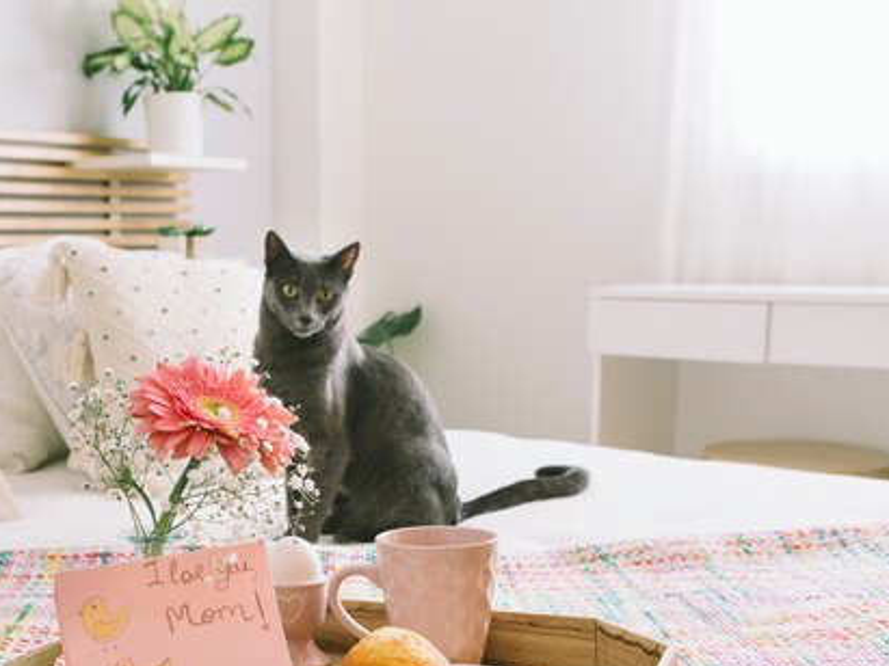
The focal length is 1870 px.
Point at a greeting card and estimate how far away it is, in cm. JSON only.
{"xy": [176, 634], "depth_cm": 130.8}
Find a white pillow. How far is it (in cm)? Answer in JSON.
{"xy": [120, 312], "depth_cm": 248.0}
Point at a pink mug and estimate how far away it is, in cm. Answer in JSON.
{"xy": [431, 587], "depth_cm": 136.3}
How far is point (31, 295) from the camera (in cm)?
259.0
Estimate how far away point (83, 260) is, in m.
2.505
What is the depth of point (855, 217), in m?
3.511
